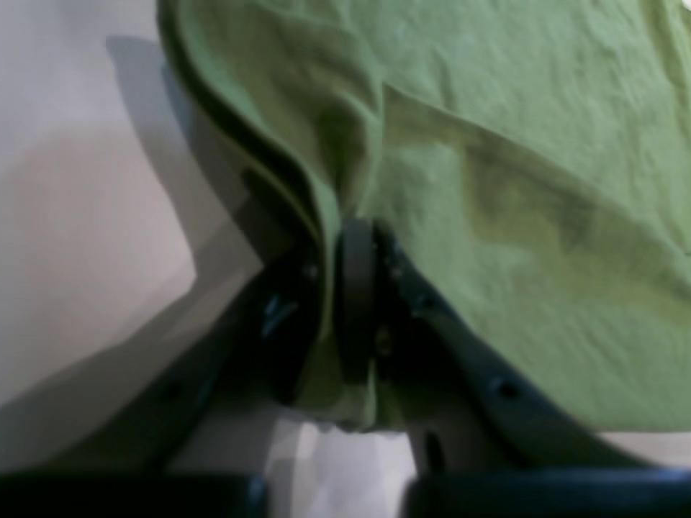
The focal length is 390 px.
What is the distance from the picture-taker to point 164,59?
0.330 feet

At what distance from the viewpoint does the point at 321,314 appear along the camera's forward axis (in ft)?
0.323

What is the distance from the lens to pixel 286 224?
107 millimetres

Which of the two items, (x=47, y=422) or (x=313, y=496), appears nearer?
(x=47, y=422)

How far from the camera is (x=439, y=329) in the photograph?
0.250 ft

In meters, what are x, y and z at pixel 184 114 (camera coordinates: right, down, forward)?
(-0.041, -0.037, 0.100)

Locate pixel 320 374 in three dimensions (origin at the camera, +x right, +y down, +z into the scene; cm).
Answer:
(-0.6, 3.0, 10.0)

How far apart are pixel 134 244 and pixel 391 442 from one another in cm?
9.4

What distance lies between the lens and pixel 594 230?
7.16 inches

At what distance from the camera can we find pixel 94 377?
0.086 m

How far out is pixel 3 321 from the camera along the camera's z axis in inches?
3.12

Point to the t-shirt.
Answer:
(559, 216)

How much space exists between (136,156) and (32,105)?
0.074 ft

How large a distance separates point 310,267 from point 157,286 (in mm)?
37

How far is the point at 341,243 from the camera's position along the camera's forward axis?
10.3cm

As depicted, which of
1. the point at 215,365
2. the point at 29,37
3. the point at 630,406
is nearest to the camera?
the point at 215,365

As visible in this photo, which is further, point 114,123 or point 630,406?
point 630,406
